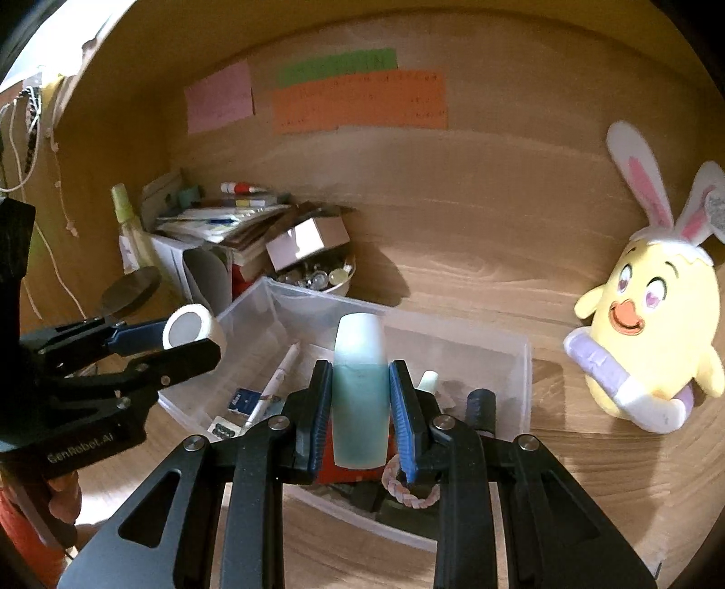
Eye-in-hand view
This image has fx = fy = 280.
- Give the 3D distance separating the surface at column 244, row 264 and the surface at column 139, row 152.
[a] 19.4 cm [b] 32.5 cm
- b
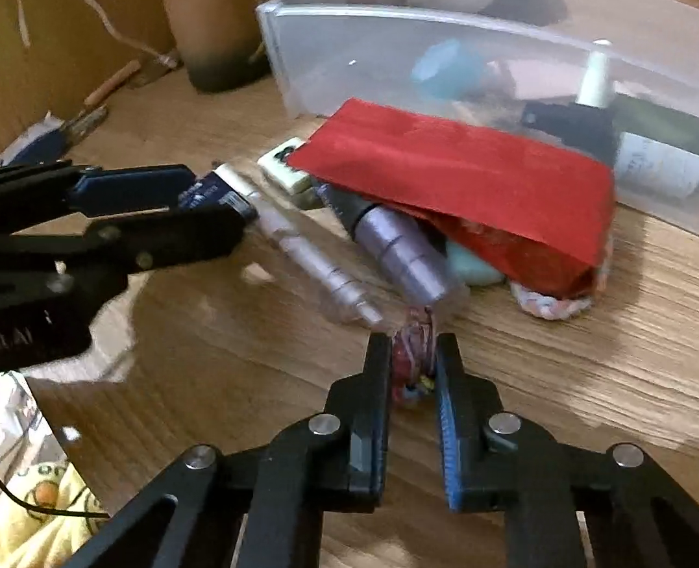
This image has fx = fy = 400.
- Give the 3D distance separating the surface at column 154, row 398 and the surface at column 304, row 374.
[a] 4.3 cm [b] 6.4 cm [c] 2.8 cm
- b
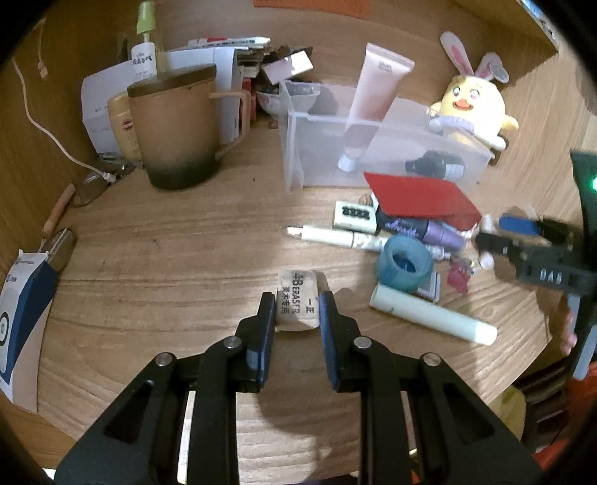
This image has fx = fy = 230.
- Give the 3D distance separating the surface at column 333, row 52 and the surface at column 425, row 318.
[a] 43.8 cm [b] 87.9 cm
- a
